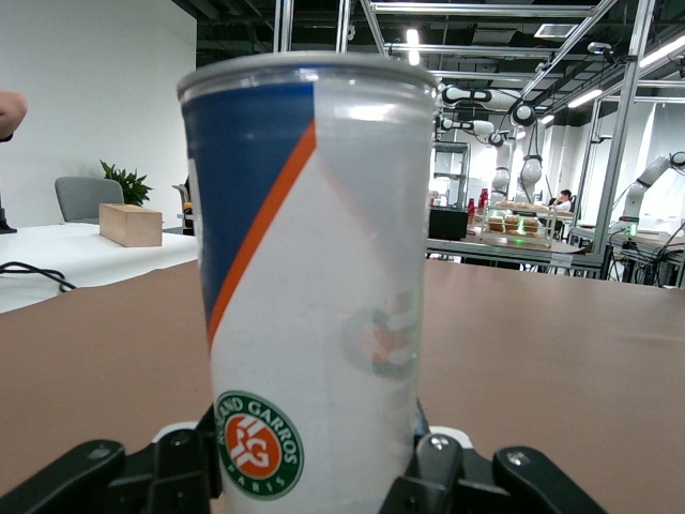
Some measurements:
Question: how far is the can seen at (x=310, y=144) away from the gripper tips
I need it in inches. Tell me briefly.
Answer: 4.6in from the fingertips.

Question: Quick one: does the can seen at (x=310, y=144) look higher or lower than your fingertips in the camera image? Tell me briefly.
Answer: The can seen at (x=310, y=144) is higher in the camera image.

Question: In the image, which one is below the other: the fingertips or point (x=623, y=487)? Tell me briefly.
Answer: Point (x=623, y=487) appears below the fingertips in the image.

